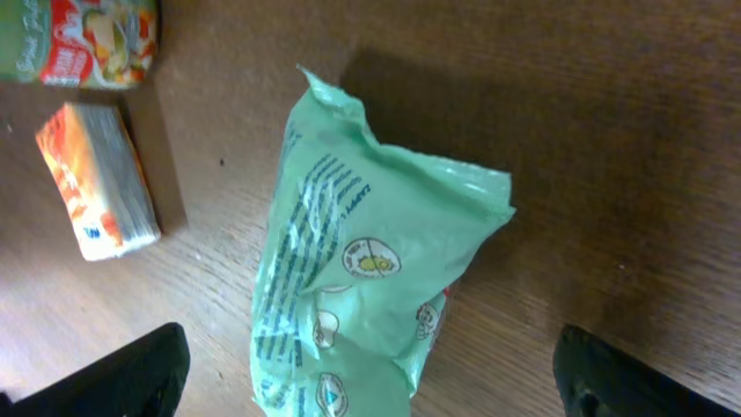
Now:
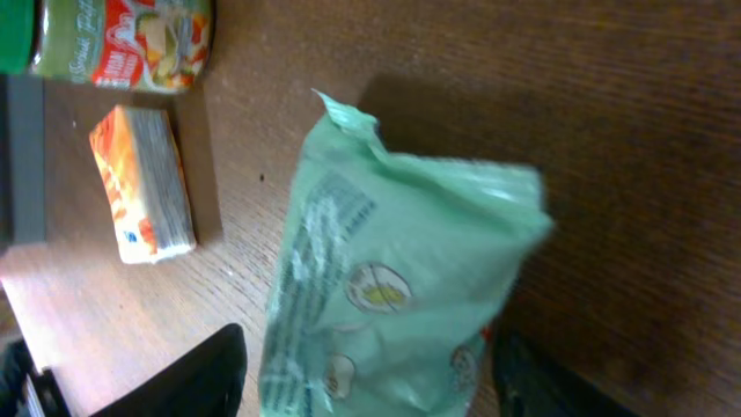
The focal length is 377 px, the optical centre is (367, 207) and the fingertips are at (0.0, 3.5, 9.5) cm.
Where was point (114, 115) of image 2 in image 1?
[64, 112]
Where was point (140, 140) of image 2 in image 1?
[94, 136]
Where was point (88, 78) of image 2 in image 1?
[36, 75]
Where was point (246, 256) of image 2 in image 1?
[212, 239]
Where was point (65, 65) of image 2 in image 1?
[12, 63]
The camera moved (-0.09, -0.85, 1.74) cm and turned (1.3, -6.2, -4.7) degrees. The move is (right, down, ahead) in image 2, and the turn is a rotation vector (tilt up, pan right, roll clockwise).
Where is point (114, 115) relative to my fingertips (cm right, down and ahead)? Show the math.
Match in image 1: (64, 112)
Lens distortion: small
Without the rotation = (64, 112) rotated by (-1.3, 6.2, 4.7) degrees = (135, 107)
Disparity in x = 135 − 114 = 21 px
Pixels from centre = 135 − 367 = -232 px
Depth = (focal length × move right − pixels from centre × move ahead) ÷ disparity = (377 × (-0.09) − (-232) × 1.74) ÷ 21 = (-33.93 − (-403.68)) ÷ 21 = 369.75 ÷ 21 = 17.6 cm
Right of the camera ≈ -12.0 cm
Down from the camera ≈ -4.4 cm
From the fingertips = (right, down, depth) − fingertips = (-12.0, -4.4, 17.6) − (0.0, 3.5, 9.5) = (-12.0, -7.9, 8.1) cm
Would the fingertips close on that exact spot? no
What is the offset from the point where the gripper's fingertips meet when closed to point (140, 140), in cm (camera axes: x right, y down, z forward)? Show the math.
Match in image 1: (94, 136)
Lens distortion: small
Without the rotation = (94, 136) rotated by (-1.3, 6.2, 4.7) degrees = (159, 130)
Disparity in x = 159 − 140 = 19 px
Pixels from centre = 159 − 367 = -208 px
Depth = (focal length × move right − pixels from centre × move ahead) ÷ disparity = (377 × (-0.09) − (-208) × 1.74) ÷ 19 = (-33.93 − (-361.92)) ÷ 19 = 327.99 ÷ 19 = 17.3 cm
Right of the camera = (x − centre x) × depth ÷ focal length = (140 − 367) × 17.3 ÷ 377 = -10.4 cm
Down from the camera = (y − centre y) × depth ÷ focal length = (140 − 207) × 17.3 ÷ 377 = -3.1 cm
From the fingertips = (right, down, depth) − fingertips = (-10.4, -3.1, 17.3) − (0.0, 3.5, 9.5) = (-10.4, -6.6, 7.8) cm
Would the fingertips close on that exact spot? no
